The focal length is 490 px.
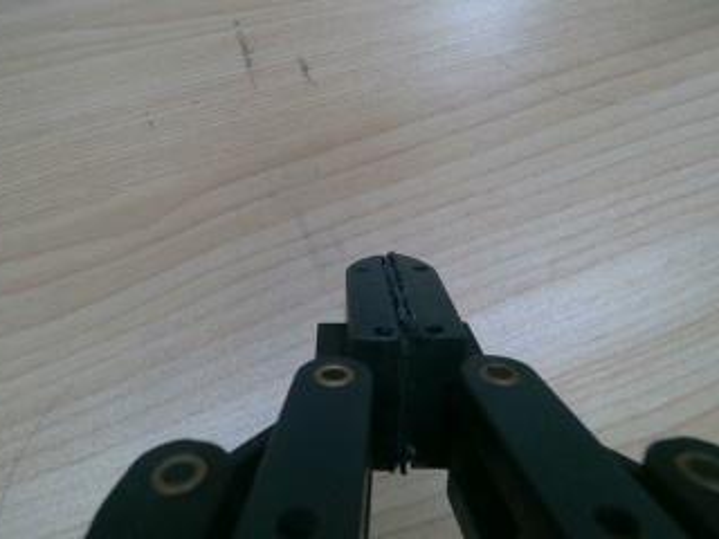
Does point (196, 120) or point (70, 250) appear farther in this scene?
point (196, 120)

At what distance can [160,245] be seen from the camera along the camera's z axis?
15.8 centimetres

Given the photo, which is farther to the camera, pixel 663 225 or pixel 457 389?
pixel 663 225

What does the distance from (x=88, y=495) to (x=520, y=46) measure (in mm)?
213

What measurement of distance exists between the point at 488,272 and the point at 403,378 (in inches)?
3.22

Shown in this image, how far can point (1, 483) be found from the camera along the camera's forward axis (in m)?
0.13

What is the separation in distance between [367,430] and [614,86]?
7.05 inches

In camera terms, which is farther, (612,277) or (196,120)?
(196,120)

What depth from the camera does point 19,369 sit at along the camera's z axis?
0.14 metres

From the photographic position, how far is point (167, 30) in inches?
7.91

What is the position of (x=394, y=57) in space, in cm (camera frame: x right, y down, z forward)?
(1.3, -8.4, 19.3)

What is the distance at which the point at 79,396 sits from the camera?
137 mm

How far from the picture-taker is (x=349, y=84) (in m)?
0.19

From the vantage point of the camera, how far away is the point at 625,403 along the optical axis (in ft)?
0.45

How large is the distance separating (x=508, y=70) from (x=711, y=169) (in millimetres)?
77

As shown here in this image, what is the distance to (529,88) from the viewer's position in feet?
0.61

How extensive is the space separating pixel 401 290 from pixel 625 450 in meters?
0.08

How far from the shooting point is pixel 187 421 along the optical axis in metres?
0.13

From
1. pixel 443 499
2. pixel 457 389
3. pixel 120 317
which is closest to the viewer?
pixel 457 389

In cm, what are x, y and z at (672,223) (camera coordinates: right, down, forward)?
(10.0, -1.5, 16.1)

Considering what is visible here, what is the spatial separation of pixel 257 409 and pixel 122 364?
0.04 meters

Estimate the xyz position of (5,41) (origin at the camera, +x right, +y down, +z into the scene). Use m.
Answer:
(-0.151, -0.098, 0.199)

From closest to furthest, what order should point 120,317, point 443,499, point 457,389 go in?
point 457,389 → point 443,499 → point 120,317
